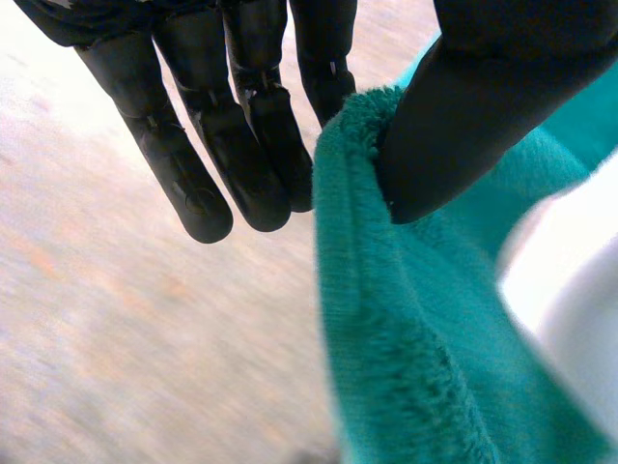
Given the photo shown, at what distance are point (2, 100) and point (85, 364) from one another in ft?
1.439

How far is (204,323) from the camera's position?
0.572 m

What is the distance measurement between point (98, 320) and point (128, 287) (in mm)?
62

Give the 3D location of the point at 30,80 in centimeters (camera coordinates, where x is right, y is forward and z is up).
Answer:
(-45.3, 60.9, 25.1)

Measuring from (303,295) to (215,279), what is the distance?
0.138m

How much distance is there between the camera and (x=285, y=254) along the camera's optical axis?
0.604 metres

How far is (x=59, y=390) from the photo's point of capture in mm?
535

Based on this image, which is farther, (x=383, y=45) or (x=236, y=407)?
(x=383, y=45)

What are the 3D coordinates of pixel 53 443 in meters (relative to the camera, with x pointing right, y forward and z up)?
(-0.356, 0.523, -0.289)

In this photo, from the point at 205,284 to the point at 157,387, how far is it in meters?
0.161

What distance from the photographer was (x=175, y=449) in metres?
0.537

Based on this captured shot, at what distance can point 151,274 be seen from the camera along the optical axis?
57.7cm

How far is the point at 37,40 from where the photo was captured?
2.046ft

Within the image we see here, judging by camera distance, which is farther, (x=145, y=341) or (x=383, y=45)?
(x=383, y=45)

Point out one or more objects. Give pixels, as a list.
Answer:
- towel (406, 319)

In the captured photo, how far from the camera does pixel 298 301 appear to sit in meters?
0.593

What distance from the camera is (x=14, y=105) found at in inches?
23.59
